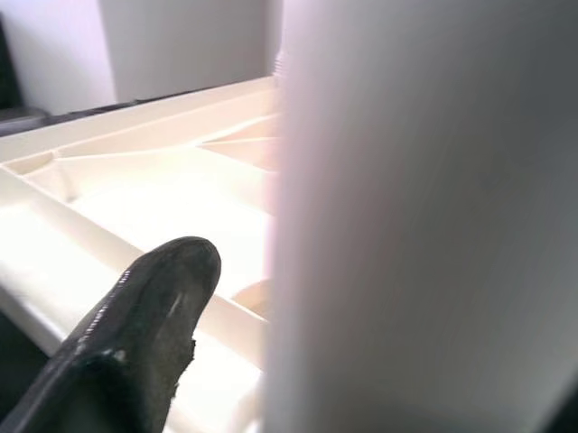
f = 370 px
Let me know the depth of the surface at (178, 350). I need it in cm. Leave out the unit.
7.2
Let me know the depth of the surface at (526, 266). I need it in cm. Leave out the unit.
6.2
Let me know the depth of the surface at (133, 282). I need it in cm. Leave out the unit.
6.8
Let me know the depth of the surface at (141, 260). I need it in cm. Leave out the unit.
7.6
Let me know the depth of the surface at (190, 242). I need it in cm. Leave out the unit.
8.8
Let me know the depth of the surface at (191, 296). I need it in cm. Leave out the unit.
7.9
